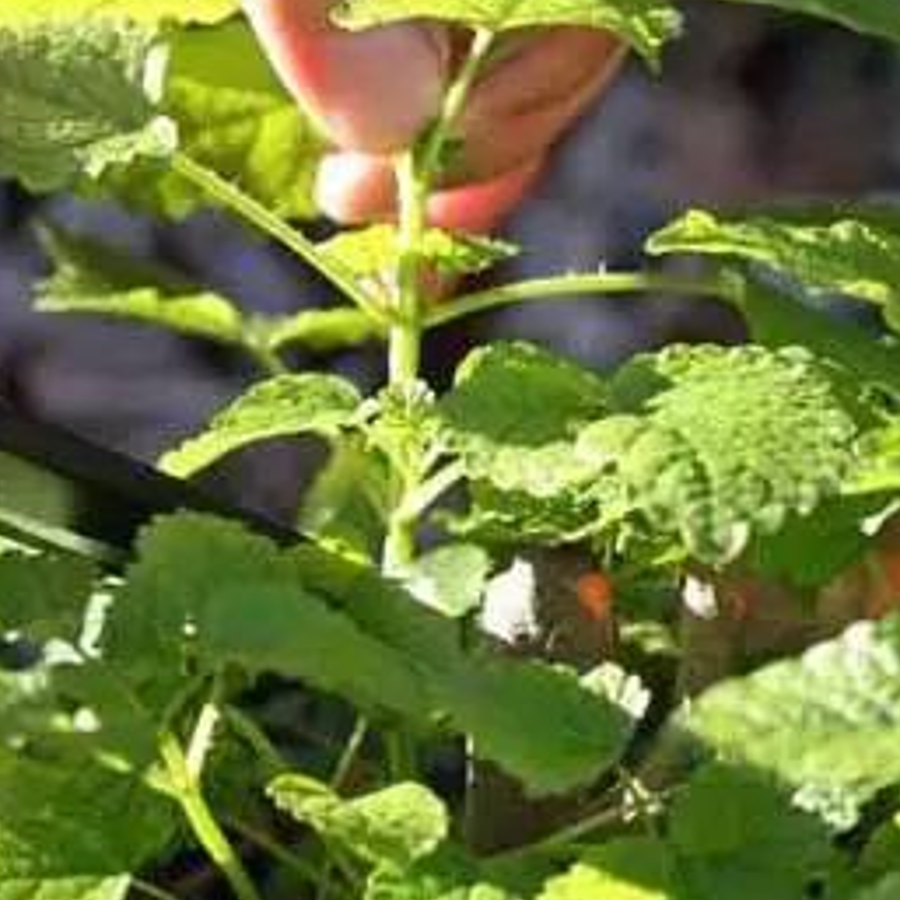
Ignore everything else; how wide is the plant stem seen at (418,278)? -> Around 3 mm, I'd say.
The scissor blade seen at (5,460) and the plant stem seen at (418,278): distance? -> Straight line: 54 mm.
